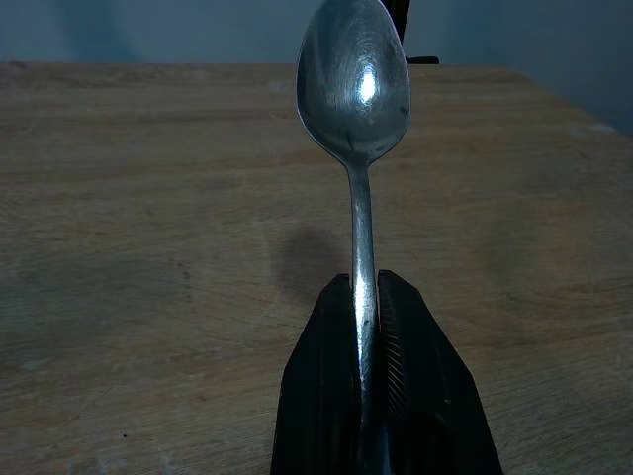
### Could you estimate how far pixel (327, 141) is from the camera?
0.126 m

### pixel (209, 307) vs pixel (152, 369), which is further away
Pixel (209, 307)

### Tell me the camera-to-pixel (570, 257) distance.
0.260 m

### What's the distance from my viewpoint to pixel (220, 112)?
0.386 m

